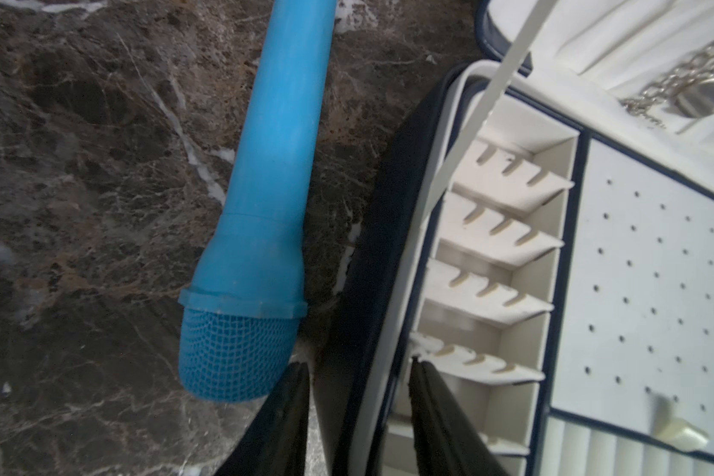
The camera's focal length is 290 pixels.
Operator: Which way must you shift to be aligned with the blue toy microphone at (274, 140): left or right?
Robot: Left
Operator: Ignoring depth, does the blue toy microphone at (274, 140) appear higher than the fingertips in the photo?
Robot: Yes
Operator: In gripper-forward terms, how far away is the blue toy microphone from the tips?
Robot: 61 mm
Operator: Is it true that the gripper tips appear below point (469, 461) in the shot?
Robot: No
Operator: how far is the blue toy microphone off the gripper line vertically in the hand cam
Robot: Up: 58 mm
